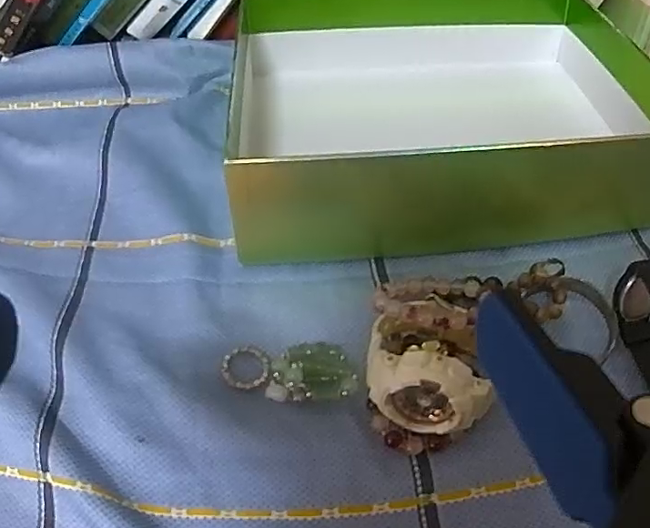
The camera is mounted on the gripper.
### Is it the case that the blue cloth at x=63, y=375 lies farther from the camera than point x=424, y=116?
no

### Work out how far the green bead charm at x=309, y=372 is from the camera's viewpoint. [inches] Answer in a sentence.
It's roughly 10.3 inches from the lens.

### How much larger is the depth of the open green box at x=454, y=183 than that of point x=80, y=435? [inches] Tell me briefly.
1.4 inches, approximately.

